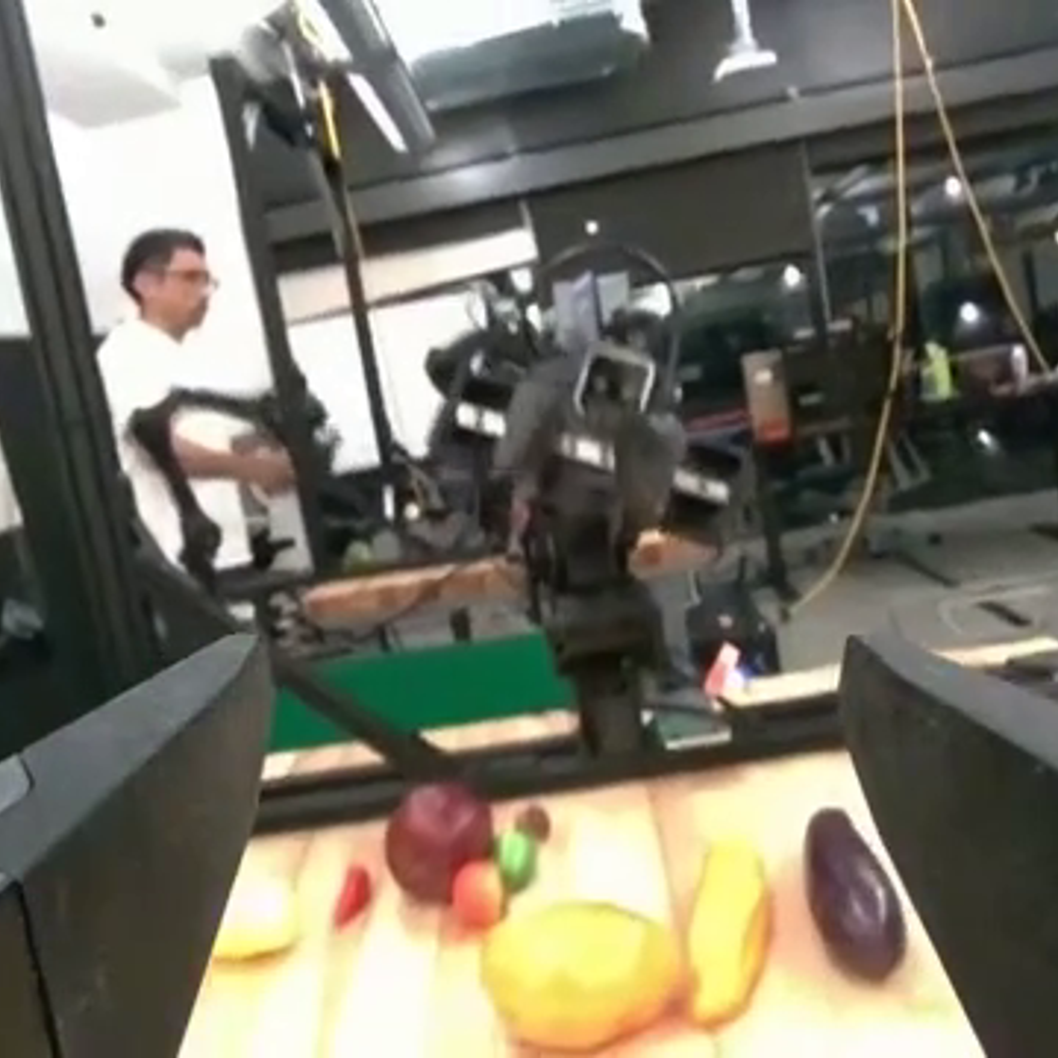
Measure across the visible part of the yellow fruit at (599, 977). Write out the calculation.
Real size ~ 9.4 cm
Edges: (483, 977), (683, 977)
Size in pixels = 683 - 483 = 200 px
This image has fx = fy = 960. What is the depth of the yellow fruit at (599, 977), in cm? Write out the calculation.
Distance from the camera = focal length * real size / size in pixels = 960 * 9.4 / 200 = 45.1 cm
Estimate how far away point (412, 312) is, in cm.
448.7
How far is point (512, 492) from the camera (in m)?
0.60
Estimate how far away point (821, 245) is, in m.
4.45
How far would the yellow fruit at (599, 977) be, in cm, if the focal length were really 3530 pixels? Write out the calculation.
Distance from the camera = focal length * real size / size in pixels = 3530 * 9.4 / 200 = 165.9 cm
